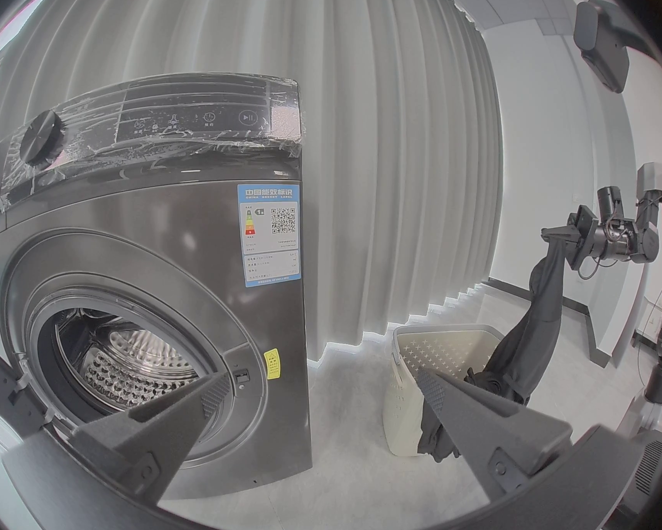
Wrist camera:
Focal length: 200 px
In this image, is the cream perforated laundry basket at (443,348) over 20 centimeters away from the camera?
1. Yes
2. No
1.
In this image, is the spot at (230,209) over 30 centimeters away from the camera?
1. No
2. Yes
1.
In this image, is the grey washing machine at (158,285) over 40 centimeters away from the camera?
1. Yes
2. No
2.
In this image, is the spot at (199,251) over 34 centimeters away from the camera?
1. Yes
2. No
2.
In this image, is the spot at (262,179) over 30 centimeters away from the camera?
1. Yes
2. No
2.
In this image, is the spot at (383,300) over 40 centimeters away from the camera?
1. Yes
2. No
1.
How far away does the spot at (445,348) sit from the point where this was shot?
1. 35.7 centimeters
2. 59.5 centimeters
2.
